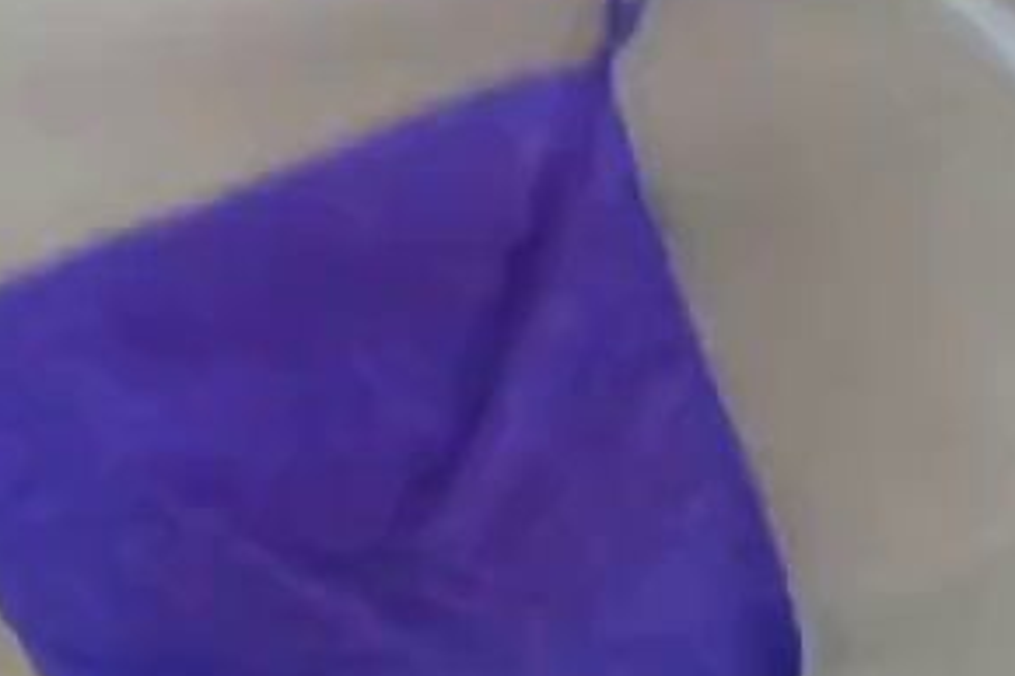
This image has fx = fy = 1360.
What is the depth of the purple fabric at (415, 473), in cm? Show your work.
Actual span ~ 28.7 cm
Opposite edges: (37, 664), (693, 334)
Span in the image = sqrt((693 - 37)**2 + (664 - 334)**2) = 734 px
Depth = focal length * actual span / span in the image = 1360 * 28.7 / 734 = 53.2 cm
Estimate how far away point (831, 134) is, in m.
0.463
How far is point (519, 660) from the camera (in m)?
0.537
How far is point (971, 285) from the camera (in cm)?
48.1
